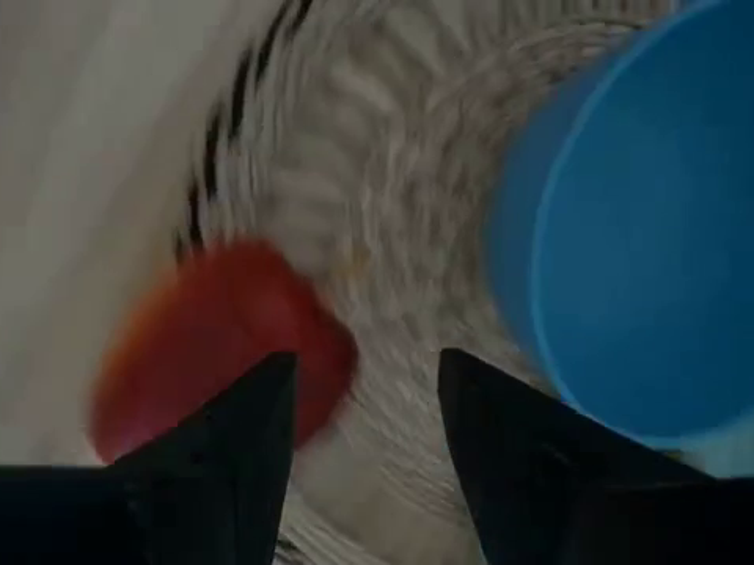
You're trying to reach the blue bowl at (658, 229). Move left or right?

right

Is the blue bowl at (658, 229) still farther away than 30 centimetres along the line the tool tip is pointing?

nope

